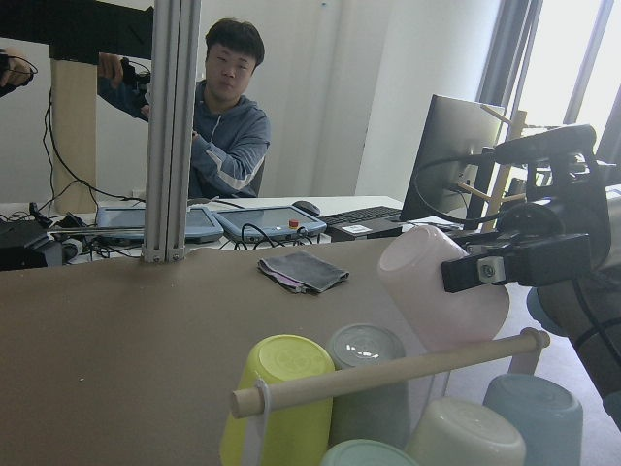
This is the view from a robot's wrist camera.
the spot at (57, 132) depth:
115.2 centimeters
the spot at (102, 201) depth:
128.7 centimeters
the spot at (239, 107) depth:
162.9 centimeters
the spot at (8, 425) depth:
40.2 centimeters
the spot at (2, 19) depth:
101.4 centimeters
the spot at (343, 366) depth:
30.5 centimeters
